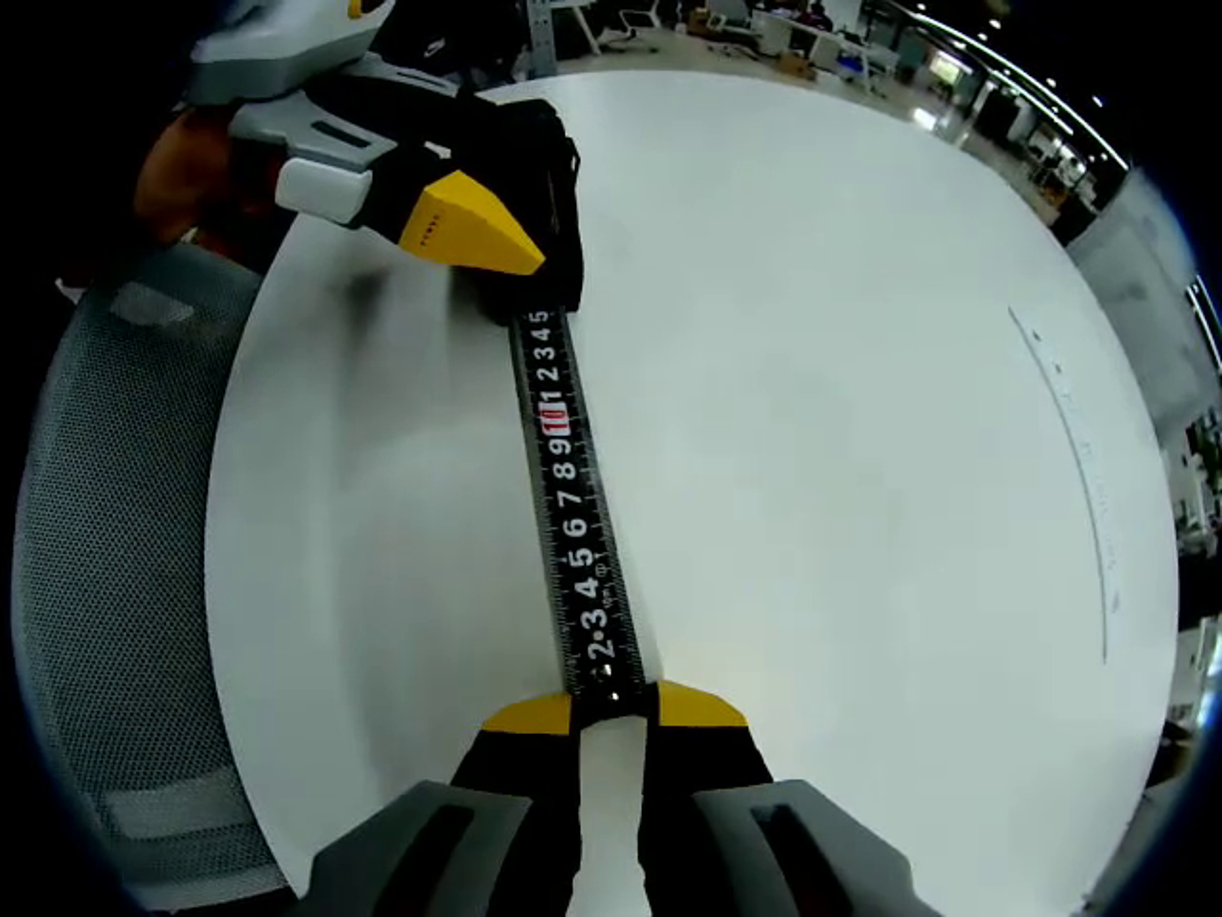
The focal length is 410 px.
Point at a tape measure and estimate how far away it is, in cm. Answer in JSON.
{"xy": [596, 635], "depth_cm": 11.1}
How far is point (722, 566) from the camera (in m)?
0.135
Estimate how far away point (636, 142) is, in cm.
21.3
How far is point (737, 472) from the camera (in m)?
0.145
